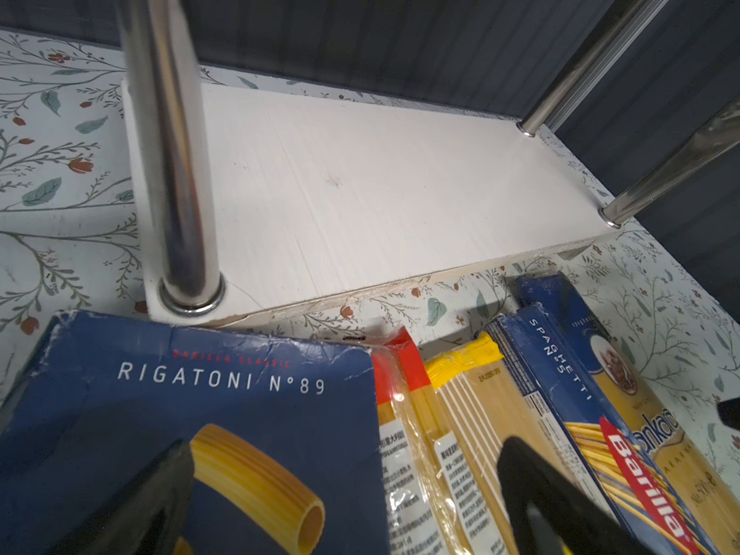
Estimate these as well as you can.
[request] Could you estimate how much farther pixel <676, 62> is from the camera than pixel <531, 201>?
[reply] 25.8cm
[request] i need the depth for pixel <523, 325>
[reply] 27.7cm
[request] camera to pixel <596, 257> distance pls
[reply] 47.9cm
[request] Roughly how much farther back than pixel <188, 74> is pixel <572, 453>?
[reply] 16.6cm
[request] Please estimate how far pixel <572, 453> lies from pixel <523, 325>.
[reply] 9.0cm
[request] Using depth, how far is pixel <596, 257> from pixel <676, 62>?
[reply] 42.2cm
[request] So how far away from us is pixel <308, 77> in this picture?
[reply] 47.9cm
